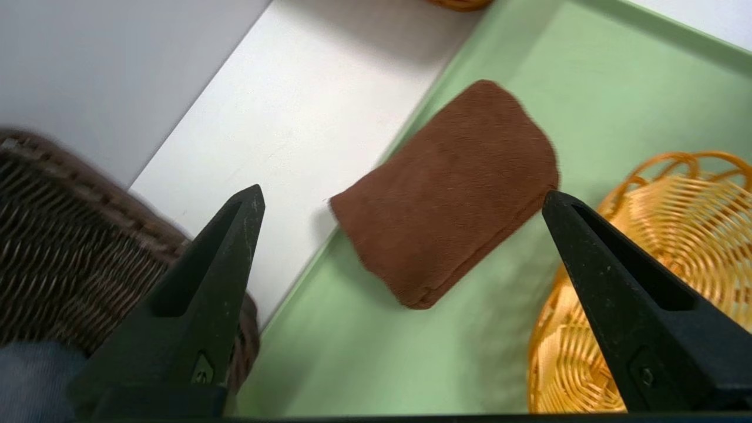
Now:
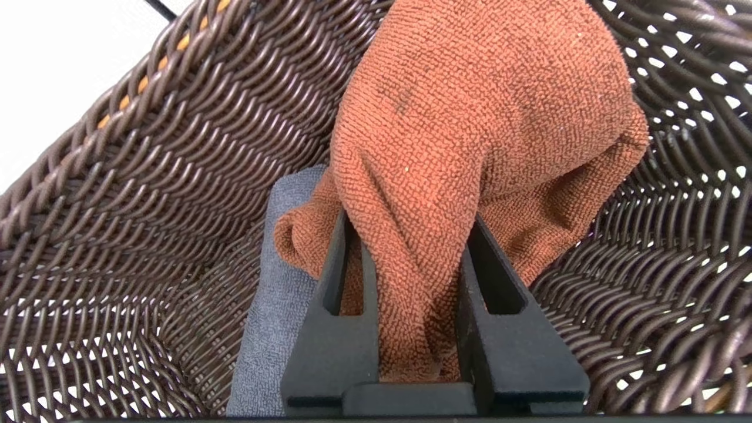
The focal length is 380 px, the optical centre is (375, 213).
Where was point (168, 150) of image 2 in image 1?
out of view
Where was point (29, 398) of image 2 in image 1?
out of view
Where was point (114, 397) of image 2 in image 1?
out of view
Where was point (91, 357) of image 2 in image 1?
out of view
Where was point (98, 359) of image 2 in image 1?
out of view
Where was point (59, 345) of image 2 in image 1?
out of view
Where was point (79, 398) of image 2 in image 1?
out of view
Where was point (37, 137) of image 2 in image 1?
out of view
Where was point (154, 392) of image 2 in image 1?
out of view
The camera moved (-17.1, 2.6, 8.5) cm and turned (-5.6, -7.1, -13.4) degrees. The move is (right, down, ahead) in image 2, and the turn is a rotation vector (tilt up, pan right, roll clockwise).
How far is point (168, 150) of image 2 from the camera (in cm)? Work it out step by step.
In image 1: out of view, so can't triangulate
Estimated depth ≈ 16.1 cm
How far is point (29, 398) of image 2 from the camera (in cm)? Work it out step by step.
In image 1: out of view, so can't triangulate
Estimated depth ≈ 16.4 cm
